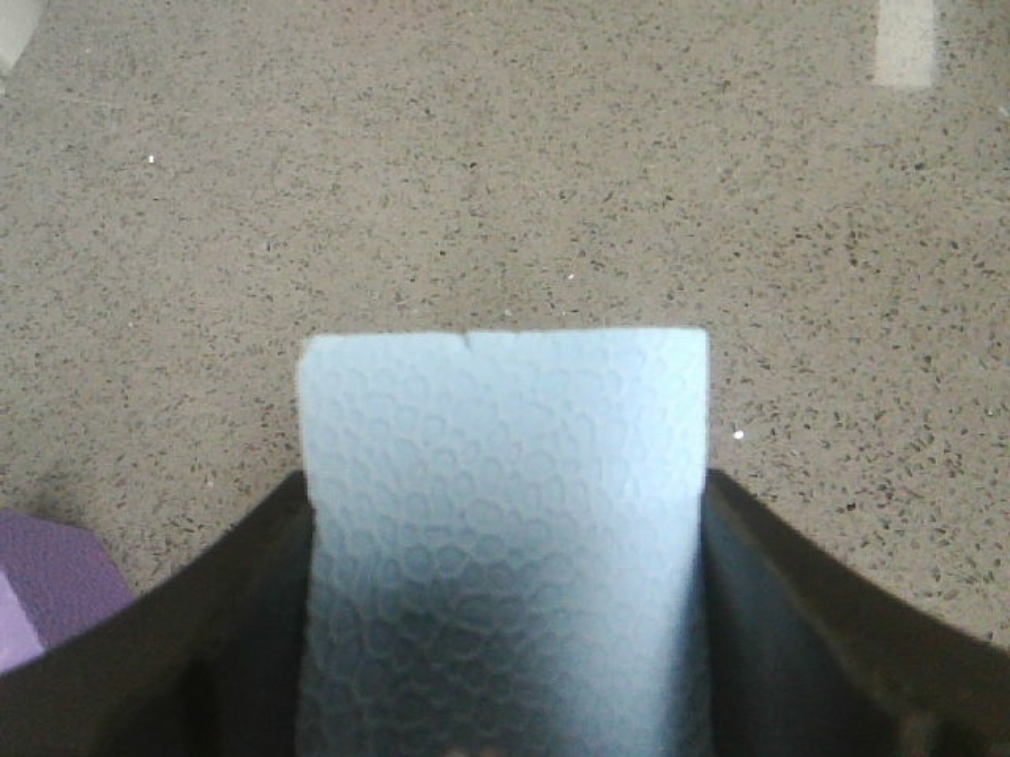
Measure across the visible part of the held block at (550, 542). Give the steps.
Physical size ≈ 5.1 cm
Edge pixels: (313, 542), (699, 542)
Size in the image = 699 - 313 = 386 px
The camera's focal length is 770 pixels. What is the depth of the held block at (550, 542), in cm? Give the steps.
Distance = focal length * physical size / size in the image = 770 * 5.1 / 386 = 10.2 cm
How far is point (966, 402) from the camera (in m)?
0.252
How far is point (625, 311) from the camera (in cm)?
28.1
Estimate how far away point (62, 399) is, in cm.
29.8
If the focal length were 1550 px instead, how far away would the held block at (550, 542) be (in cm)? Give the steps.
Distance = focal length * physical size / size in the image = 1550 * 5.1 / 386 = 20.5 cm
